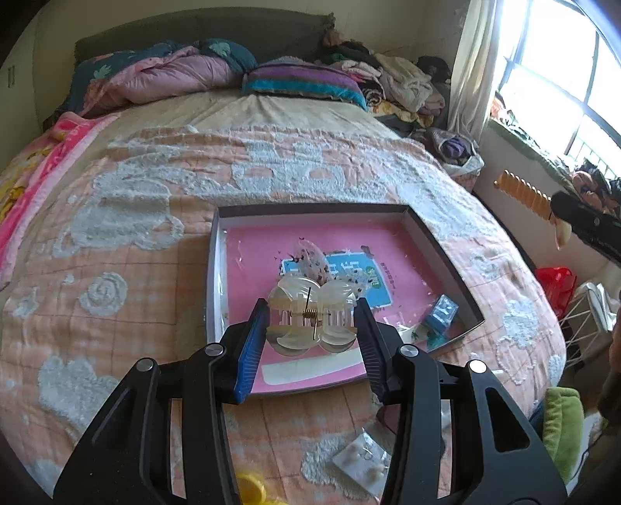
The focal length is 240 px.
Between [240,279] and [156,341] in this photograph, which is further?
[240,279]

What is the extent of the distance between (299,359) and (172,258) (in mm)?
193

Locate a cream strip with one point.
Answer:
(311,369)

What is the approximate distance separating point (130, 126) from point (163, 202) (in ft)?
1.942

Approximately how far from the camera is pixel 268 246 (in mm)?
305

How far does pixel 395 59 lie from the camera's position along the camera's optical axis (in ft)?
4.512

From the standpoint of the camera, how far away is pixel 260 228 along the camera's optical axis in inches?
12.67

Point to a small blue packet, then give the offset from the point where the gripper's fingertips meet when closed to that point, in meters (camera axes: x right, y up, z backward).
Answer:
(443, 313), offset (0.157, -0.043, -0.113)

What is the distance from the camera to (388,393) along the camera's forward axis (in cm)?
6.2

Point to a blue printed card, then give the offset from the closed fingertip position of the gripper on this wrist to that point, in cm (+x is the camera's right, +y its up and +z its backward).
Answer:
[380,296], offset (8.5, -2.5, -14.7)

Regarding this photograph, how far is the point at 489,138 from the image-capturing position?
4.153ft

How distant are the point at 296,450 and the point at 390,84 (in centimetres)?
184.1

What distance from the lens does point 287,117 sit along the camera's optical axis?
710mm

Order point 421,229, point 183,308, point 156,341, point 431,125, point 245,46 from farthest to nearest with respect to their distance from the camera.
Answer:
point 431,125
point 245,46
point 421,229
point 183,308
point 156,341

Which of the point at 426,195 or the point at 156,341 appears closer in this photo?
the point at 156,341

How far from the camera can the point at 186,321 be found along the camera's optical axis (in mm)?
215

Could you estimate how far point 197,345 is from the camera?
200mm

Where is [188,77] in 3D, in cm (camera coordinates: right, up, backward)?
(-56.1, 78.6, -79.2)

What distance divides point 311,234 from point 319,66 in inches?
43.77

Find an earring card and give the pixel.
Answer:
[365, 462]

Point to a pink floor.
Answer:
(264, 249)

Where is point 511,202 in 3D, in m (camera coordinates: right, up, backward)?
(1.431, 0.317, -1.231)
